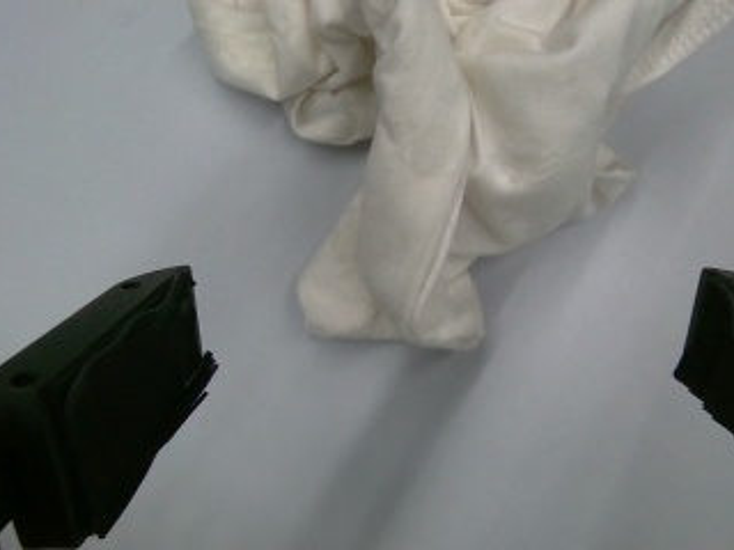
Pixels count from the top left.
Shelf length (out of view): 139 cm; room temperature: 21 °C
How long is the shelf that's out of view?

139 cm

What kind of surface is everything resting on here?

It looks like a smooth, plain, light grey surface.

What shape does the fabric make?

An irregular, crumpled heap with folds

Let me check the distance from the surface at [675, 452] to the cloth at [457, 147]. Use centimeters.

Close to 12.6 centimetres.

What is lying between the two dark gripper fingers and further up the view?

A cream-coloured piece of fabric

